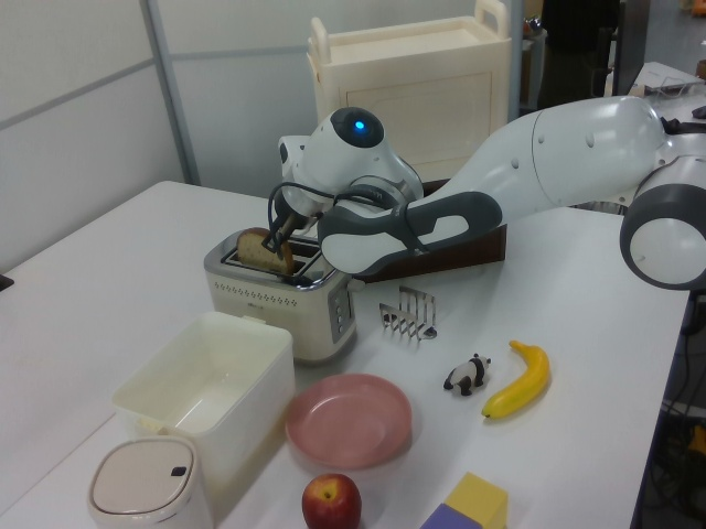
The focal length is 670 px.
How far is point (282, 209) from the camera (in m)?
1.007
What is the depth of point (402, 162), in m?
0.896
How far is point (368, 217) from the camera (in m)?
0.829
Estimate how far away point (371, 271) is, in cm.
86.7
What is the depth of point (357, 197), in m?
0.864
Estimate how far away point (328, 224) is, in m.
0.850
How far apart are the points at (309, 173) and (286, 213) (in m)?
0.115
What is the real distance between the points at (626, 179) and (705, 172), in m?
0.071
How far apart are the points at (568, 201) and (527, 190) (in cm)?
4.4
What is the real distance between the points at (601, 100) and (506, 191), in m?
0.131
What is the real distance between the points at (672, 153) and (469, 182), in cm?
20.4
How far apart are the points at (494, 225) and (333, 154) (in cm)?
23.2
